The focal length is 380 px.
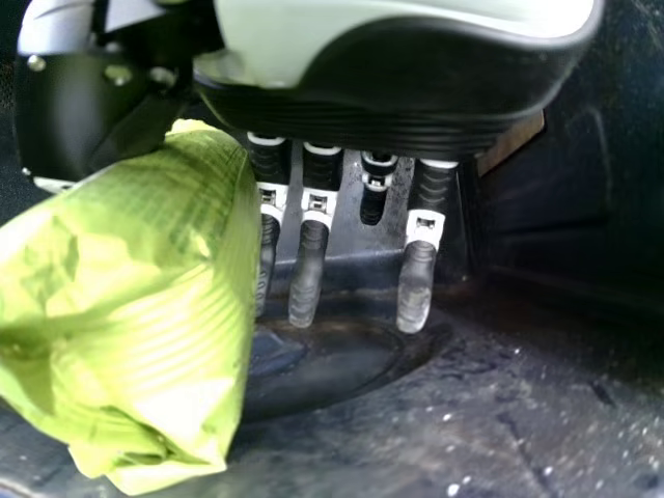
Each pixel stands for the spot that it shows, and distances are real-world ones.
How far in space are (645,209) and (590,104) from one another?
3.8 centimetres

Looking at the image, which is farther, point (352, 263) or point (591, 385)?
point (352, 263)

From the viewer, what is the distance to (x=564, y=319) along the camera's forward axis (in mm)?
120

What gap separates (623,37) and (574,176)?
0.171ft

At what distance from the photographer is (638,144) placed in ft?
0.247

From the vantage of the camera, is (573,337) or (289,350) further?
(289,350)

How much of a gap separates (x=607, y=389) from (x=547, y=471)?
33mm

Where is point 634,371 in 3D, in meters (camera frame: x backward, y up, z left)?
(-0.067, -0.034, -0.066)

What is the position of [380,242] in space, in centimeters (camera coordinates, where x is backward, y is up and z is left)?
(-32.2, -1.6, -2.8)

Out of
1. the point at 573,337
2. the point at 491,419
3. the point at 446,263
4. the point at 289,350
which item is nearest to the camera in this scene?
the point at 491,419

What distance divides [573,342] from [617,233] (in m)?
0.035

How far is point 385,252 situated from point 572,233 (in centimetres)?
20.7

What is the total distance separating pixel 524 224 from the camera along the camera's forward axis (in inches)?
6.50

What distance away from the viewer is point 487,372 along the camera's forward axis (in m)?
0.094

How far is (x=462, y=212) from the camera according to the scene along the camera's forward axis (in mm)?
282

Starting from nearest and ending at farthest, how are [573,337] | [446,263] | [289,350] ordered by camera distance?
[573,337] < [289,350] < [446,263]

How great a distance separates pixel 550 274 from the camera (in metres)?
0.138

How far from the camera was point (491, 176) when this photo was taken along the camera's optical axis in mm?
210

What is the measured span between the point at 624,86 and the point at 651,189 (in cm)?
2.7

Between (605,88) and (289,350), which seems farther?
(289,350)

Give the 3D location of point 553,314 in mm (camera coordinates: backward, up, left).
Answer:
(-129, -35, -78)

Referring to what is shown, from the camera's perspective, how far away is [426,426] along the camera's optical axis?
0.228 feet

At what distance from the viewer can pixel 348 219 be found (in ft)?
1.079
